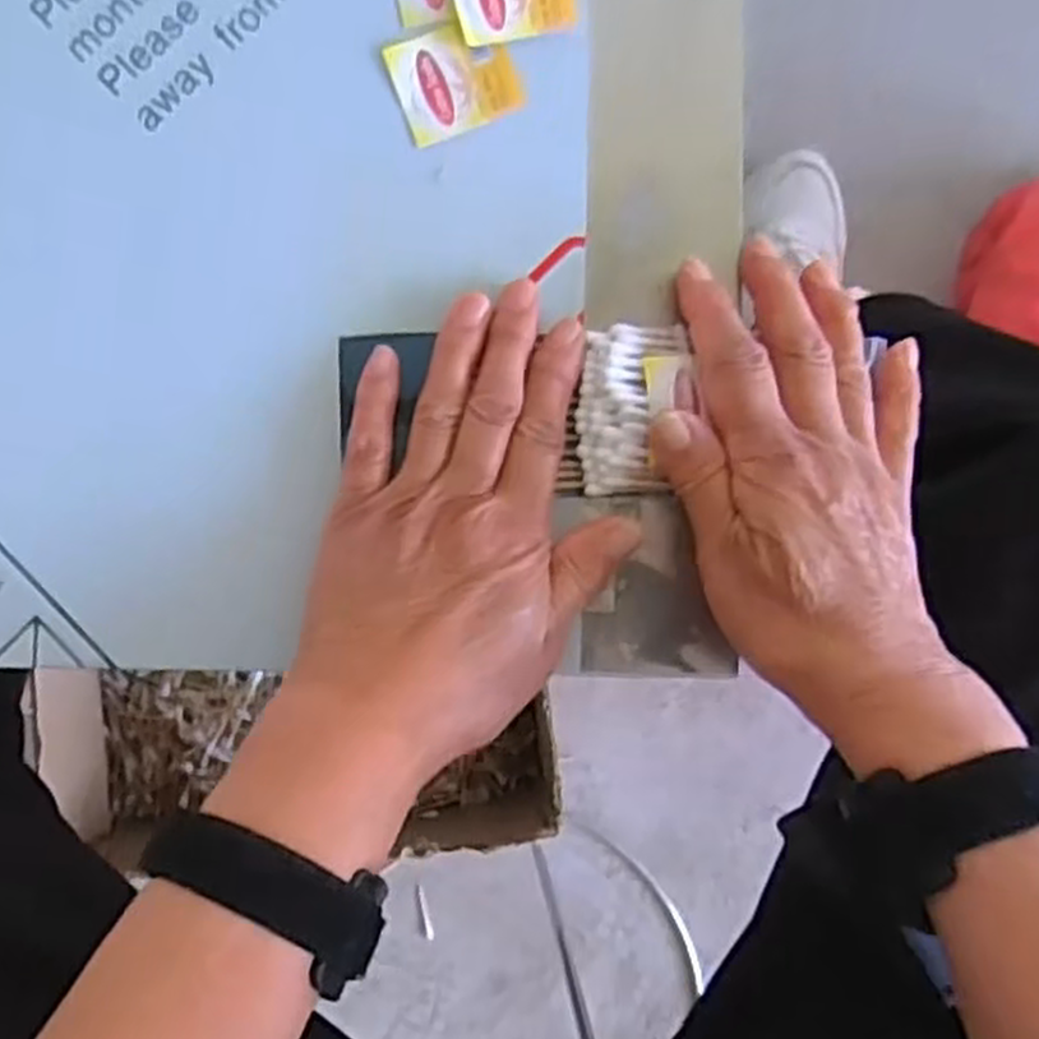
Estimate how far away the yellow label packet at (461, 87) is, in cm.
37.6
